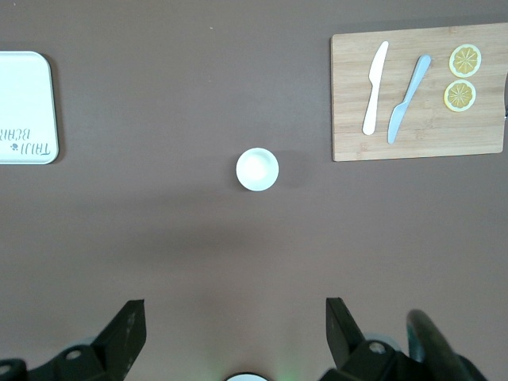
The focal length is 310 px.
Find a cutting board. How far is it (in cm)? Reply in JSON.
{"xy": [432, 130], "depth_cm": 60.0}
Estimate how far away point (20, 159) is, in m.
0.633
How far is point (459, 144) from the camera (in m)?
0.604
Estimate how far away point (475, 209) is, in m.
0.632
